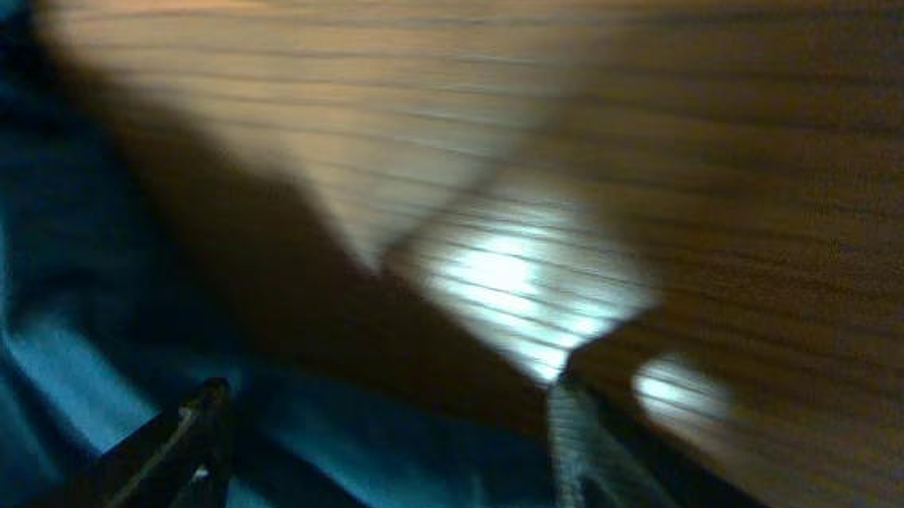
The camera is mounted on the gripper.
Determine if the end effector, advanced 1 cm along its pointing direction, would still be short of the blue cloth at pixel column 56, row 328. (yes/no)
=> Yes.
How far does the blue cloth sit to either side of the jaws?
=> 8 cm left.
